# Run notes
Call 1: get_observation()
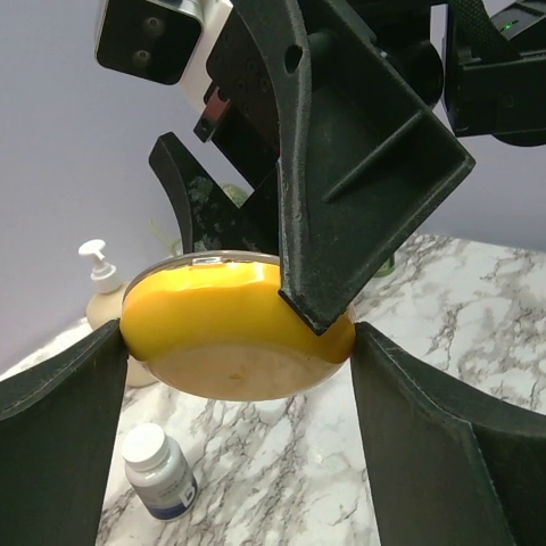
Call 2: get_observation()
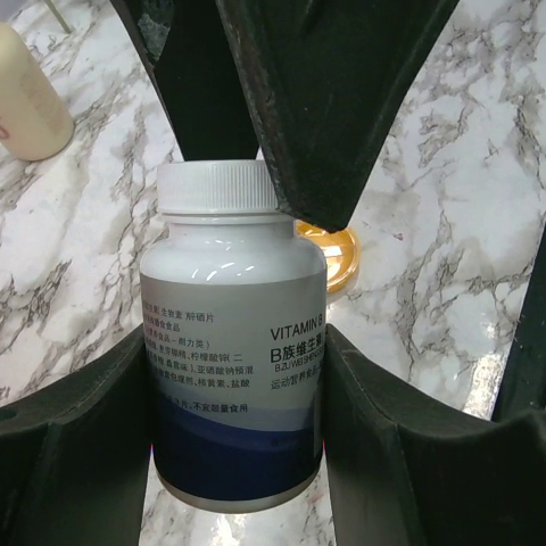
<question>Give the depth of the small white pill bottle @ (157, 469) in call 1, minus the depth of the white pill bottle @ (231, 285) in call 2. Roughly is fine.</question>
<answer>11 in</answer>
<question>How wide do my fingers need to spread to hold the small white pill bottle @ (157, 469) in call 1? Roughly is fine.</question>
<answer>2 in</answer>
